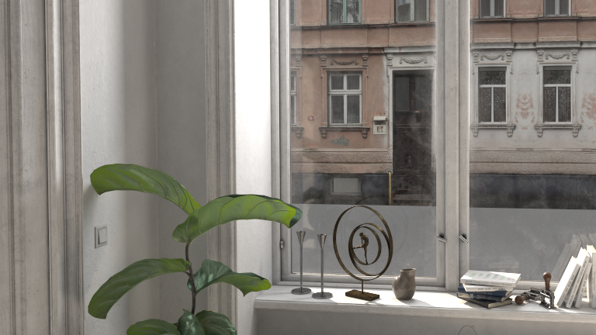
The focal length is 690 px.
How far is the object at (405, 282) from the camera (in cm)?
316.1
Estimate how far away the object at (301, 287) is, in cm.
327.9
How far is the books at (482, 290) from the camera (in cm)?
311.6
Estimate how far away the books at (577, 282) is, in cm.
306.6
